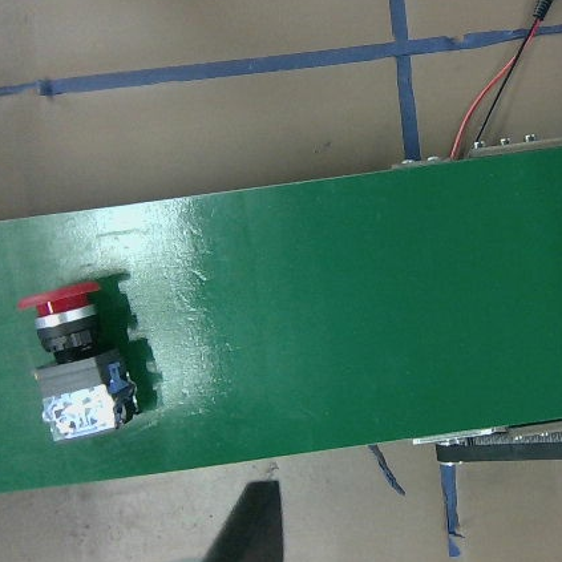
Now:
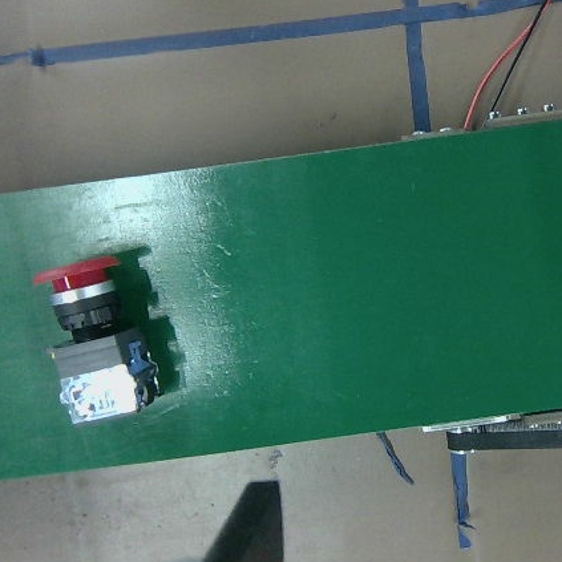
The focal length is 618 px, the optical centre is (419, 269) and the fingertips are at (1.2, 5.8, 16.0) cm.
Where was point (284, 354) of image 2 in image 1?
[258, 373]
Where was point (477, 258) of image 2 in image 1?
[460, 280]
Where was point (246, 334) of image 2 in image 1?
[220, 354]
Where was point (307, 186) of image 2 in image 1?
[288, 214]
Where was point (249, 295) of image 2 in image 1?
[223, 318]
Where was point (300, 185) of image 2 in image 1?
[276, 214]
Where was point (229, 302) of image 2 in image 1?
[204, 324]
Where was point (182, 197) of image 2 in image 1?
[160, 226]
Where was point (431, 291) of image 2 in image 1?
[413, 311]
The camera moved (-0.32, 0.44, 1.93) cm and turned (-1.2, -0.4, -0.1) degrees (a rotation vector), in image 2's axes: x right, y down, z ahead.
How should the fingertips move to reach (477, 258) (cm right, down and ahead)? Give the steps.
Same point in image 1: (460, 280)
Lens distortion: small, but the parallax is too slight for a reliable depth
Depth by eye ~ 32.5 cm
Right of the camera = (x - centre x) * depth / focal length = (477 - 419) * 32.5 / 618 = 3.1 cm
Down from the camera = (y - centre y) * depth / focal length = (258 - 269) * 32.5 / 618 = -0.6 cm
Offset = (right, down, depth) - fingertips = (3.1, -0.6, 32.5) - (1.2, 5.8, 16.0) = (1.9, -6.4, 16.5) cm
If I closed now, would that point be between the fingertips? no
